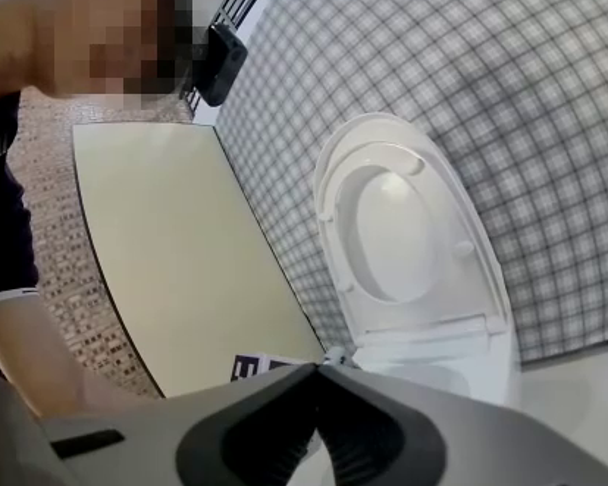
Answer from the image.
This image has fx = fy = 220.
distance from camera to pixel (149, 129)?
Looks like 105.0 cm.
How far does the camera sit from pixel (510, 185)?
Estimated at 44.5 cm.
Need to know if pixel (320, 218) is further from the camera than pixel (475, 294). Yes or no?
Yes.
So is pixel (209, 354) further from the camera than 180 cm, would you say? Yes or no?
No.
Can you tell how far pixel (475, 125) is from the camera?
Maybe 46.2 cm.
